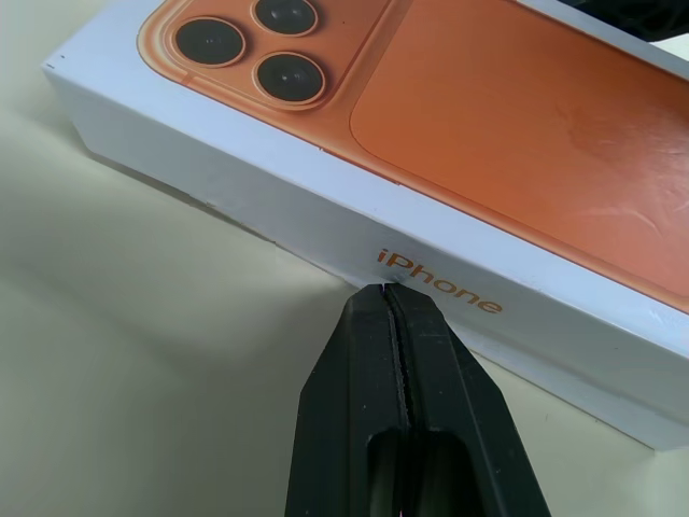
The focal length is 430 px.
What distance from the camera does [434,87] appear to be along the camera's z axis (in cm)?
9.7

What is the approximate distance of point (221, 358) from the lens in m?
0.097

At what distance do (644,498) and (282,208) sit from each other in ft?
0.375

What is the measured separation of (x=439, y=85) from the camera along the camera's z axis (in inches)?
3.82

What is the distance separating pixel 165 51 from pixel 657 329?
0.112 m

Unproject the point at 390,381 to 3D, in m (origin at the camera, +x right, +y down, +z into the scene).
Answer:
(0.007, 0.018, 0.061)

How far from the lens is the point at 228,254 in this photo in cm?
10.8

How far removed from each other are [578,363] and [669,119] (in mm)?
68

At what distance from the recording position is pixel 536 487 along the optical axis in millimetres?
52

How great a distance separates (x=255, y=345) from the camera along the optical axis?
0.327 feet

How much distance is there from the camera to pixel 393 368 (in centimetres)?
6.4

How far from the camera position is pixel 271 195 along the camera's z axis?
3.45 inches

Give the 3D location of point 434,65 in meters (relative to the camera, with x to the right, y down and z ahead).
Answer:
(0.021, -0.046, 0.099)

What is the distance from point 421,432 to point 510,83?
0.085m

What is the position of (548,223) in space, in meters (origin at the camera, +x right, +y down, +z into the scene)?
(0.041, -0.007, 0.085)

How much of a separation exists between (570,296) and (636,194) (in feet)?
0.118

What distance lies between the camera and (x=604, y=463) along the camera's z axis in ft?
0.348

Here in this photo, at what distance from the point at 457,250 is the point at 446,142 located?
0.026 m
